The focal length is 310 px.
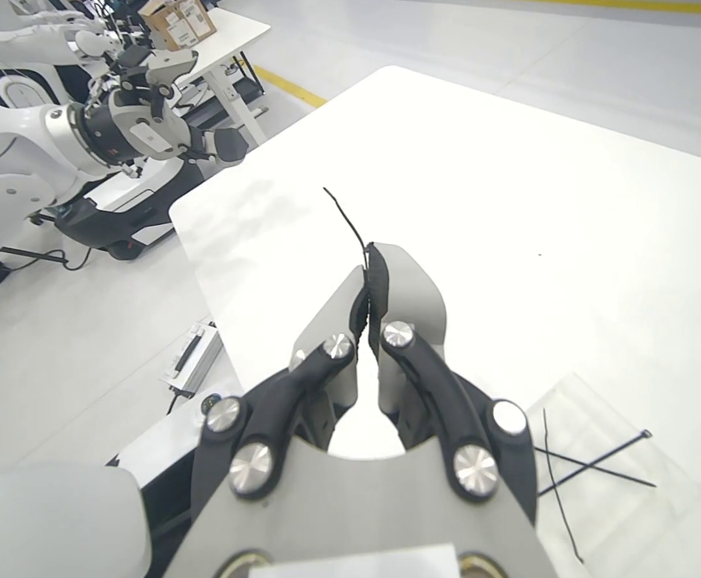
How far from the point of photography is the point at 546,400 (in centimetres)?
25.5

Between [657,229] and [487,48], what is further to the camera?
[487,48]

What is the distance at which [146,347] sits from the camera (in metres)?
1.488

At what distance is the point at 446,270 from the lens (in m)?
0.345

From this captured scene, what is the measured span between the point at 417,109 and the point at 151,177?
155.3cm

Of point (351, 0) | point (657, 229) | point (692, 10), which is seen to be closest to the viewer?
point (657, 229)

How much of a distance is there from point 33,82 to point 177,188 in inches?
25.06

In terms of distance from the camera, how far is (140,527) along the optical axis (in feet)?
1.388

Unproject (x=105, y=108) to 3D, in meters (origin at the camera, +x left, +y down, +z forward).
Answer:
(0.259, -0.195, 0.319)

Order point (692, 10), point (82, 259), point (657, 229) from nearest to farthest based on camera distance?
point (657, 229), point (692, 10), point (82, 259)

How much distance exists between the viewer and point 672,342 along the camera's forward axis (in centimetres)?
24.1

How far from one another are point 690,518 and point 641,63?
6.494 ft

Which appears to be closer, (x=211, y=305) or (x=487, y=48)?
(x=211, y=305)

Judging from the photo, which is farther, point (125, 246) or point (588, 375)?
point (125, 246)

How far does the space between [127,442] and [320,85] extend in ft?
7.842

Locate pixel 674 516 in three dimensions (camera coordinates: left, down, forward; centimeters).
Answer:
(-23.2, 16.2, 19.8)

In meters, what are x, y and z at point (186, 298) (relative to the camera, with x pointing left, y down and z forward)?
(0.804, 0.037, 1.527)

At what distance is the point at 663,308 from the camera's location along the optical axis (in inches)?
9.97

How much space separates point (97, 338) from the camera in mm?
1646

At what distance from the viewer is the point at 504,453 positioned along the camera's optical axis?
6.6 centimetres

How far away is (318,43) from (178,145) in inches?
112.06

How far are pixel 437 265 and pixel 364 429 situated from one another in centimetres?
20.0

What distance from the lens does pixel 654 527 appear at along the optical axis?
0.200m
